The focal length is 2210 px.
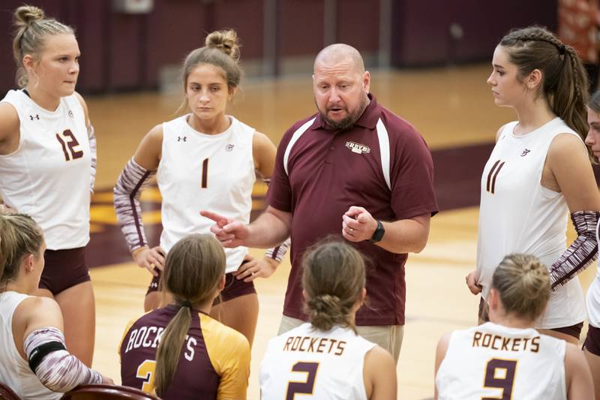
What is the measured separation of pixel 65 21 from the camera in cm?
3130

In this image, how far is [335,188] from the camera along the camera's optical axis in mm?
7844

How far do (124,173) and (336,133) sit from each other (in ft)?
6.03

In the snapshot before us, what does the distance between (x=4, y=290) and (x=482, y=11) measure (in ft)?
119

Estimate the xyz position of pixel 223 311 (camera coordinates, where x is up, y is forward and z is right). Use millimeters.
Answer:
(-462, 9133, -315)

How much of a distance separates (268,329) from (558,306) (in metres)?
5.02

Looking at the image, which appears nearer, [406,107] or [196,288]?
[196,288]

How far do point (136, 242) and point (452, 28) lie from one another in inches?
1309

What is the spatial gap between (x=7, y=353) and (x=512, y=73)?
2051 mm

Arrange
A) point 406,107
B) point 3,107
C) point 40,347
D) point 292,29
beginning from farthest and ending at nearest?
point 292,29 → point 406,107 → point 3,107 → point 40,347

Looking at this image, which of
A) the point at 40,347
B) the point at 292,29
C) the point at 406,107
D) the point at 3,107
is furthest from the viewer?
the point at 292,29

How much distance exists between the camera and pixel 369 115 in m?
7.94

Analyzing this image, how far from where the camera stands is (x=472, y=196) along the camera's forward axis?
2064 centimetres

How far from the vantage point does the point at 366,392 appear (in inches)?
247

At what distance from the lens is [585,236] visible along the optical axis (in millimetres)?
7477

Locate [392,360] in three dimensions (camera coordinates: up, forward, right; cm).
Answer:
(-46, 636, 27)

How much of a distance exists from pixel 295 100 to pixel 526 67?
25644 mm

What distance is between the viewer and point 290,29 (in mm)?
37594

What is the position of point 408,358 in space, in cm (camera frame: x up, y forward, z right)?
(-83, 1160, 57)

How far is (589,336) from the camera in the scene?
743 cm

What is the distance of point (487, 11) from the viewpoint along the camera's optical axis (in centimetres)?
4316

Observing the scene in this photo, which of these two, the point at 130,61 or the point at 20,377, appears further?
the point at 130,61

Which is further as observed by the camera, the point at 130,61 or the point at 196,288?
the point at 130,61
